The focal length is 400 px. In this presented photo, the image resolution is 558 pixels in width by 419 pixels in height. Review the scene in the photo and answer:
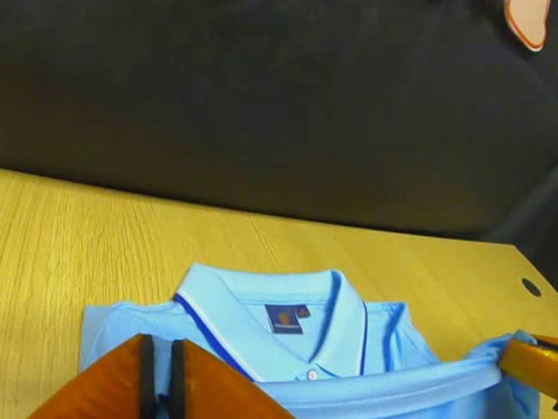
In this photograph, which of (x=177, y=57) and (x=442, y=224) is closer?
(x=177, y=57)

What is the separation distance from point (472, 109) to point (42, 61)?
1.385 ft

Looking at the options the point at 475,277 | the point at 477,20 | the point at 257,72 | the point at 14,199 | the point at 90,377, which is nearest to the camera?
the point at 90,377

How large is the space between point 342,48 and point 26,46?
236 millimetres

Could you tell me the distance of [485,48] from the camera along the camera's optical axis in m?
0.35

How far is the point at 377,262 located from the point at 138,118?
10.81 inches

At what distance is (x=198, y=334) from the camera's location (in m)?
0.22

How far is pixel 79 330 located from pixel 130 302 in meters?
0.04

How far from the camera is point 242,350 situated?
8.55 inches

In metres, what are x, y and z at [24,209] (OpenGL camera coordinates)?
(-0.163, -0.002, -0.217)

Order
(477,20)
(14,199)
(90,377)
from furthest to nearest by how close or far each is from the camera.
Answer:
(477,20), (14,199), (90,377)

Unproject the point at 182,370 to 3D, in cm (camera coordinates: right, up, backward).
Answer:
(-2.8, -5.9, -11.5)

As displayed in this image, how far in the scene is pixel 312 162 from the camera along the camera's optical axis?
0.35 meters

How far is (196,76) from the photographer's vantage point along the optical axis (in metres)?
0.26

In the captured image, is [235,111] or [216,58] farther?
[235,111]

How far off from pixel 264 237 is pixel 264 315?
0.312 feet

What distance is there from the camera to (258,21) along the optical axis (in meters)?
0.25

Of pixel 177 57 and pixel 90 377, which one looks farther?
pixel 177 57

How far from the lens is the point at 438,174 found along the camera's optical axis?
1.448 ft

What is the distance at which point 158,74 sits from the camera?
0.817 feet

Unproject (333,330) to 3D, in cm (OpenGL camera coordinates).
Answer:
(4.2, -9.5, -26.6)

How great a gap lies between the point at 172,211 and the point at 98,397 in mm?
225

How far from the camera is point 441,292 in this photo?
15.95 inches
